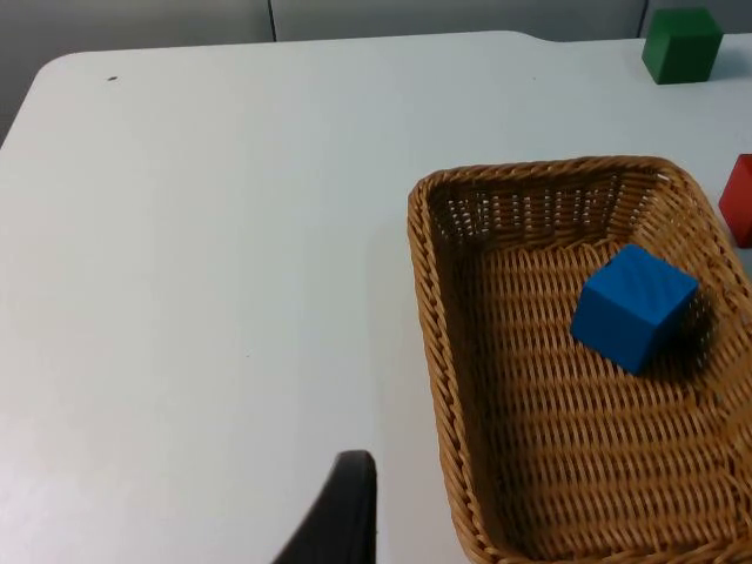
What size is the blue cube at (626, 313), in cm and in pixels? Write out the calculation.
Physical span ≈ 7.1 cm
Endpoints: (602, 356), (659, 258)
Span in pixels = sqrt((659 - 602)^2 + (356 - 258)^2) = 113 px
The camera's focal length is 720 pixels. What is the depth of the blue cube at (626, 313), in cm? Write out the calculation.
Distance from the camera = focal length * physical span / span in pixels = 720 * 7.1 / 113 = 45.2 cm
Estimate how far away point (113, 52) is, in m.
0.778
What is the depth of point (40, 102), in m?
0.716
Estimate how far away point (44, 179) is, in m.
0.637
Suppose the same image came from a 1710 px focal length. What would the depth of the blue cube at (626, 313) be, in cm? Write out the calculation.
Distance from the camera = focal length * physical span / span in pixels = 1710 * 7.1 / 113 = 107.4 cm
